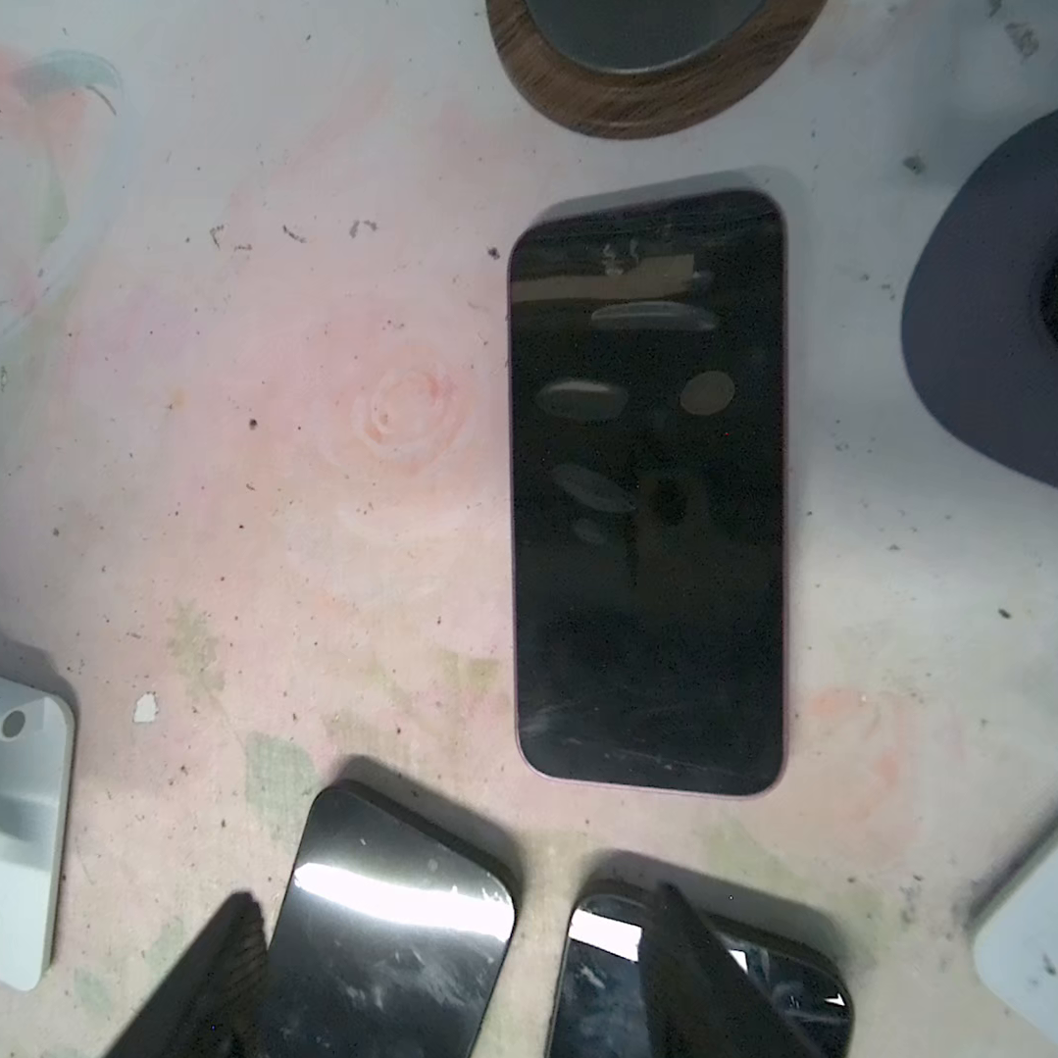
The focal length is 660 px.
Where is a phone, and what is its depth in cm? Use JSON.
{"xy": [645, 290], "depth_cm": 17.6}
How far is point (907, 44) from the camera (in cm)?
16.5
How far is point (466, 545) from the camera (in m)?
0.204
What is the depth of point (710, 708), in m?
0.175
